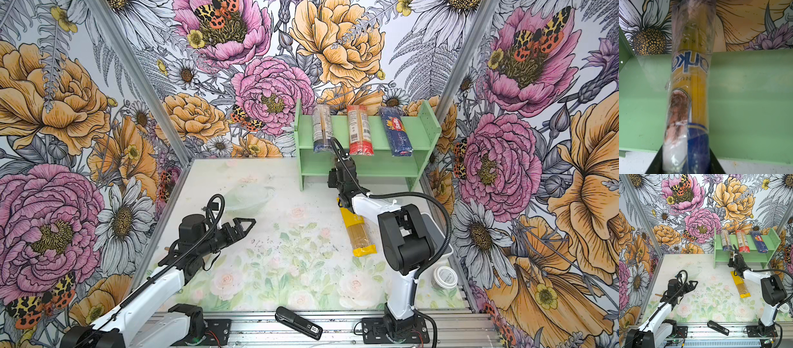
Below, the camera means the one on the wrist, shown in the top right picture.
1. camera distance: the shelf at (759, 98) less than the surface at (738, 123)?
no
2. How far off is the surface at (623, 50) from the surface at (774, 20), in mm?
348 millimetres
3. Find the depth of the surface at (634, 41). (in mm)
243 millimetres
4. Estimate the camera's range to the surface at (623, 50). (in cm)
18.9 centimetres
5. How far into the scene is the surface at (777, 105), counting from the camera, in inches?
6.1 inches
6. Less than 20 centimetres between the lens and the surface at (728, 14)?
no
